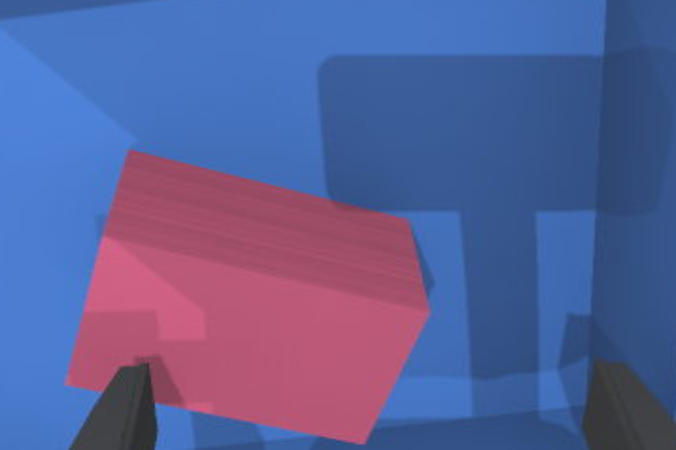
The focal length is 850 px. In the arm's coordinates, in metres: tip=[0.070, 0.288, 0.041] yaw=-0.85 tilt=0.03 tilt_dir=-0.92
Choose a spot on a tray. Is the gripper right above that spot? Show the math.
Tray: at (250, 53)
Spot straight below the gripper: (367, 369)
Gap right in the image ≈ -0.020 m
Gap up in the image ≈ 0.053 m
Image right, in the arm's axes = (cos(yaw), sin(yaw)) = (cos(-0.85), sin(-0.85)) = (0.660, -0.751)
Image up, in the arm's axes = (-sin(yaw), cos(yaw)) = (0.751, 0.660)
Move = gap right × image right + gap up × image up = -0.020 × (0.660, -0.751) + 0.053 × (0.751, 0.660) = (0.027, 0.050) m
Target = tip + move = (0.070, 0.288) + (0.027, 0.050) = (0.097, 0.338) m
Distance to move = √(0.027² + 0.050²) = 0.057 m
Lined up (within 0.02 m)? 0.057 ≥ 0.02, so no
